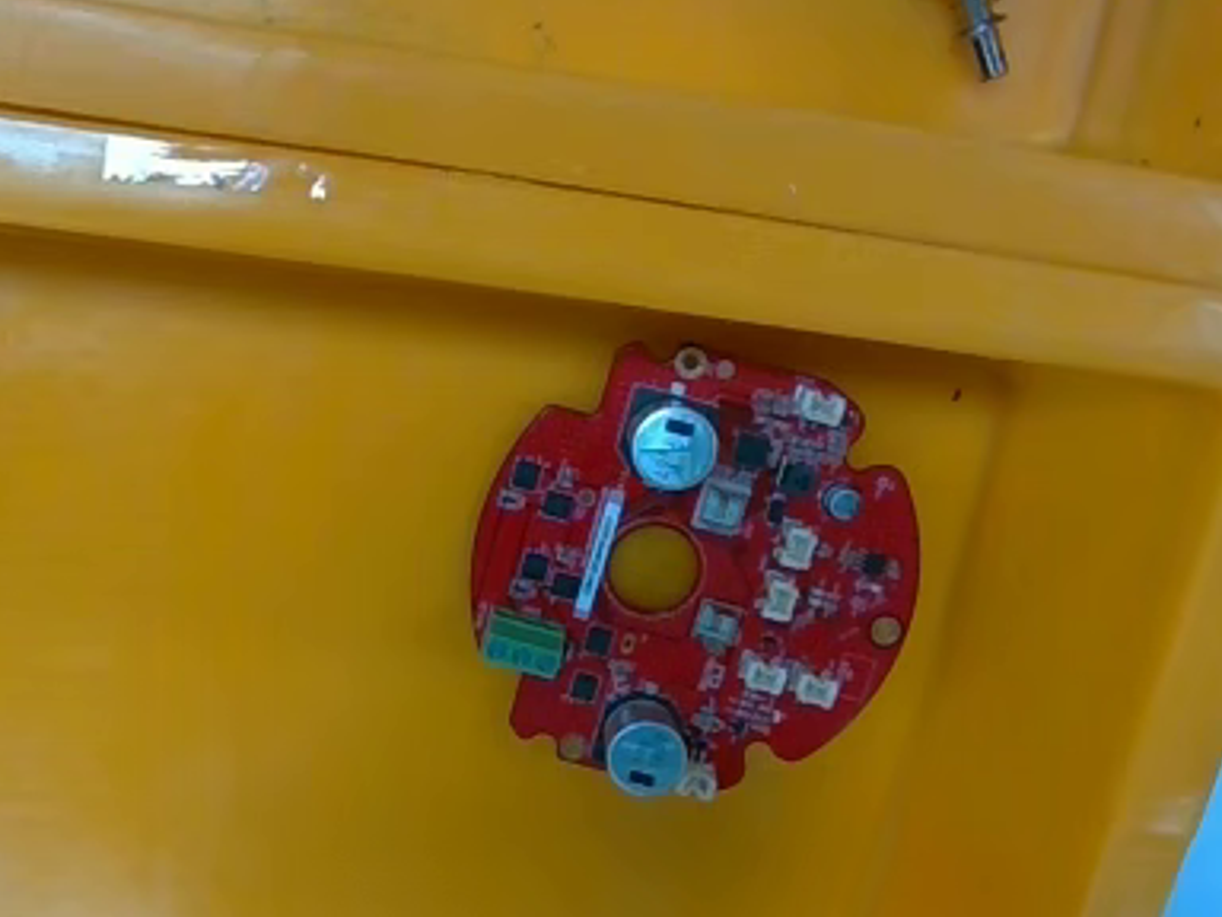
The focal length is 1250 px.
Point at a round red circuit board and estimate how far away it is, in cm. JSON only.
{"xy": [806, 587], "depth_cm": 26.0}
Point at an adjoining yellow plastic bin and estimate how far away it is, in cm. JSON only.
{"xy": [144, 189], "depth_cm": 17.6}
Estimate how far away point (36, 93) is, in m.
0.171
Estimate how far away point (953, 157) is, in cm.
18.4
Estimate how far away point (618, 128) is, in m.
0.179
